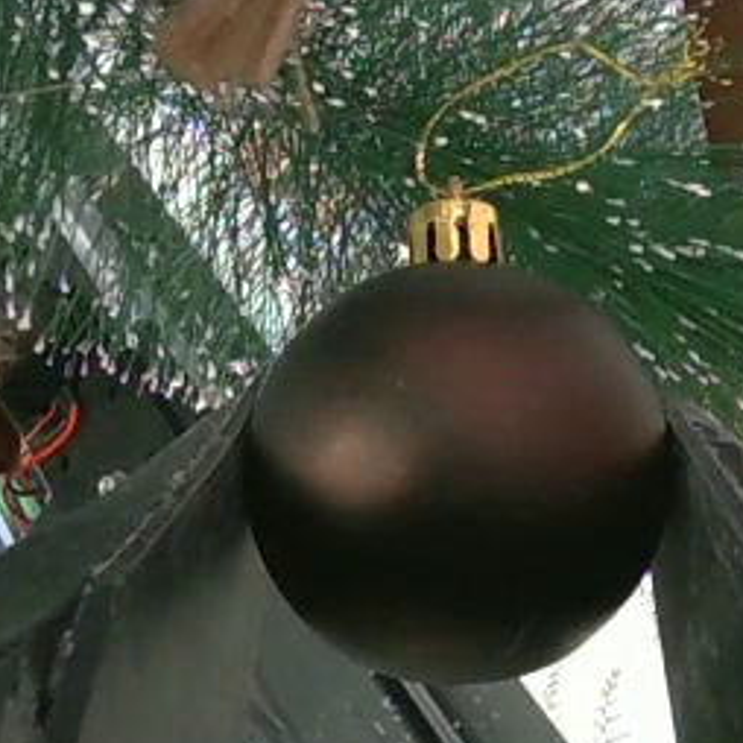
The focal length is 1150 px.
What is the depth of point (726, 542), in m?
0.105
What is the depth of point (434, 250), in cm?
13.9
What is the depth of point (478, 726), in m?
0.365
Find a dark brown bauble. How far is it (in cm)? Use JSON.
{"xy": [463, 472], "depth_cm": 11.7}
